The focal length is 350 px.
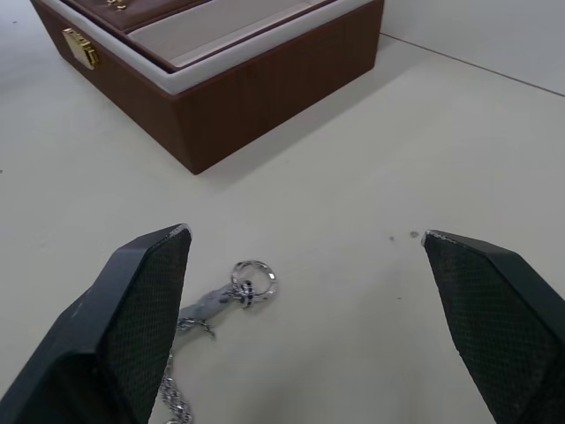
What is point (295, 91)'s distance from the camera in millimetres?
218

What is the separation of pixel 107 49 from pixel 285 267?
0.168 m

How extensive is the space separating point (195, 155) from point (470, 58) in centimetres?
22.5

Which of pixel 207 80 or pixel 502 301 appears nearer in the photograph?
pixel 502 301

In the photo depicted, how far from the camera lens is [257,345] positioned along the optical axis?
0.132 metres

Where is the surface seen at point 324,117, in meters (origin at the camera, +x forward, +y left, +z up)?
(0.227, -0.029, 0.062)

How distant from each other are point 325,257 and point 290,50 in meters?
0.121

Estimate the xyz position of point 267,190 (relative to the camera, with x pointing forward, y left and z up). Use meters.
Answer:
(0.188, 0.007, 0.012)

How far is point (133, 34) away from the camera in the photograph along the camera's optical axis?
0.649 feet

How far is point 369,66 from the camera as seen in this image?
10.19 inches

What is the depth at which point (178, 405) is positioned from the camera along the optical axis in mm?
119

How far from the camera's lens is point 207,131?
188mm

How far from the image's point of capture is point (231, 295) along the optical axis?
146mm

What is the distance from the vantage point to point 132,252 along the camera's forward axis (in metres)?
0.073

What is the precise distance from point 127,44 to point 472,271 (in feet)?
0.673

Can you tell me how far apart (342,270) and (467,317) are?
0.071m

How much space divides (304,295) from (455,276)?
71 mm

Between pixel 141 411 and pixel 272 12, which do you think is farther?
pixel 272 12

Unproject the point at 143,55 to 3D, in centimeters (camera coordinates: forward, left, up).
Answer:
(18.3, 7.3, 8.4)

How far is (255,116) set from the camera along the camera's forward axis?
0.206 metres

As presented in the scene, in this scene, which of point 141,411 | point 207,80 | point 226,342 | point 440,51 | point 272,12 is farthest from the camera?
point 440,51

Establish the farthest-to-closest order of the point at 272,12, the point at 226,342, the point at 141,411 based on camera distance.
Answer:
the point at 272,12 > the point at 226,342 > the point at 141,411

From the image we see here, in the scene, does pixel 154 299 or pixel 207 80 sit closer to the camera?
pixel 154 299
